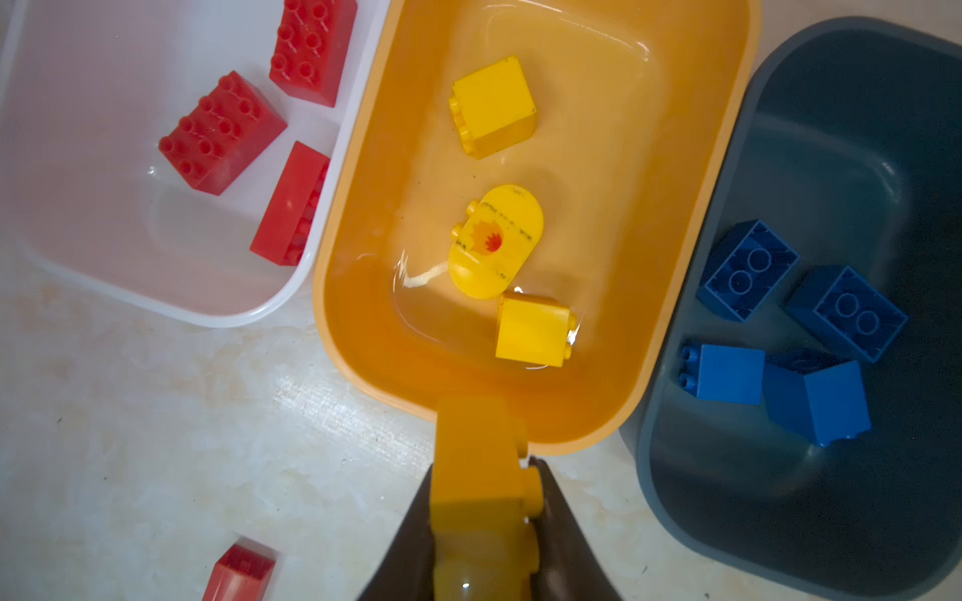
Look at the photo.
I'm curious how wide the yellow lego at pixel column 536, row 322 is. 39 millimeters or so.
How far is the yellow lego at pixel column 536, row 322 from where the picture was taken? 189 millimeters from the camera.
